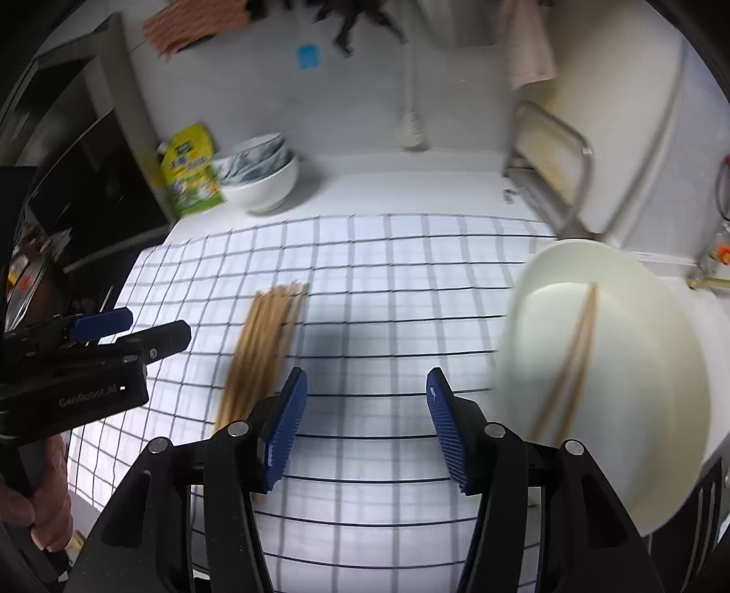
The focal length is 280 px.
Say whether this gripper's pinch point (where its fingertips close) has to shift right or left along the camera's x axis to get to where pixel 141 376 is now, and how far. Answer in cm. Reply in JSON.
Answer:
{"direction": "left", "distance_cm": 9.1}

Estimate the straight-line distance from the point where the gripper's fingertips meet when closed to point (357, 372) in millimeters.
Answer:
133

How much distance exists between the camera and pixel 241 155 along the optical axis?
0.313 meters

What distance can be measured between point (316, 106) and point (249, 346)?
1.284 ft

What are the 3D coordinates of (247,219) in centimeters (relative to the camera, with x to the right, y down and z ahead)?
(-20.4, -15.8, 43.2)

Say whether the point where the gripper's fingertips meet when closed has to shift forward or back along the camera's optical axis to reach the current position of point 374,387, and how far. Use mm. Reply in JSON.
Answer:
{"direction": "forward", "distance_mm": 121}

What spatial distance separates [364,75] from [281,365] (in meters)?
0.436

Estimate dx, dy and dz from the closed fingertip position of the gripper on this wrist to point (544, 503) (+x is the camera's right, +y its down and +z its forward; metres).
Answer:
(0.052, 0.021, -0.074)

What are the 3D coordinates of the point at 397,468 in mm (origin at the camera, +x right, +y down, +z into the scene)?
(26, 131, 206)

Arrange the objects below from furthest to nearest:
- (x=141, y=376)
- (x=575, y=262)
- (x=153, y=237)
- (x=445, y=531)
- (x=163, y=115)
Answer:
1. (x=153, y=237)
2. (x=163, y=115)
3. (x=575, y=262)
4. (x=445, y=531)
5. (x=141, y=376)

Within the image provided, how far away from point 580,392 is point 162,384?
0.447m

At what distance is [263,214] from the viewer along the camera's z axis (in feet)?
1.421

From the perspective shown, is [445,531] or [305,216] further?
[305,216]

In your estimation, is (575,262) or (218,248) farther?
(218,248)

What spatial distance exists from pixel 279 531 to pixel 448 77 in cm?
61.5

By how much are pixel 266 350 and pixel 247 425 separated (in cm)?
21.2

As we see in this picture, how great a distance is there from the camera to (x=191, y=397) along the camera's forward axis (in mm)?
253

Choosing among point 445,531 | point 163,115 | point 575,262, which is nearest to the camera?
point 445,531

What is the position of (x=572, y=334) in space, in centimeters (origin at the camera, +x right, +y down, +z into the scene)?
(21.1, 2.3, 23.0)

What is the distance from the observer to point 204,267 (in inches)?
14.37

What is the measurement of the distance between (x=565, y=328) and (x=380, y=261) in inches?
8.97

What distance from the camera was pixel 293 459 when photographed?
0.710 ft

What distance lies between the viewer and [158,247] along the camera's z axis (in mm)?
410

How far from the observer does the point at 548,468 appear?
60 mm

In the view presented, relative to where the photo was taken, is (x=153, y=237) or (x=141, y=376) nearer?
(x=141, y=376)

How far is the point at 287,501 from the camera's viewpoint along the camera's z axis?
0.635ft

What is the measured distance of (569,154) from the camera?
10.08 inches
